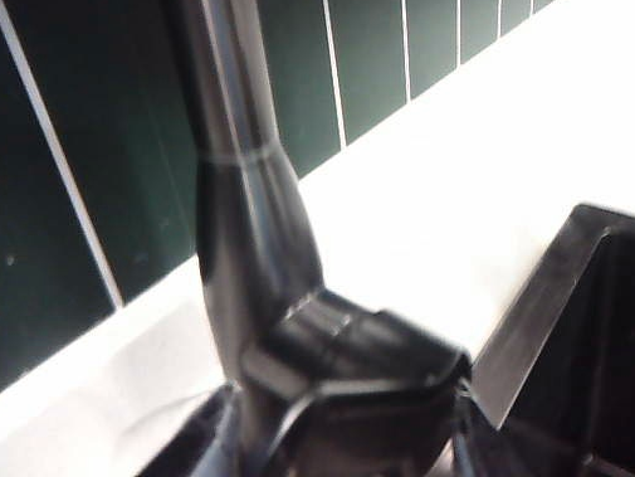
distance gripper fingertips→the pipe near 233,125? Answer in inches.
3.6 in

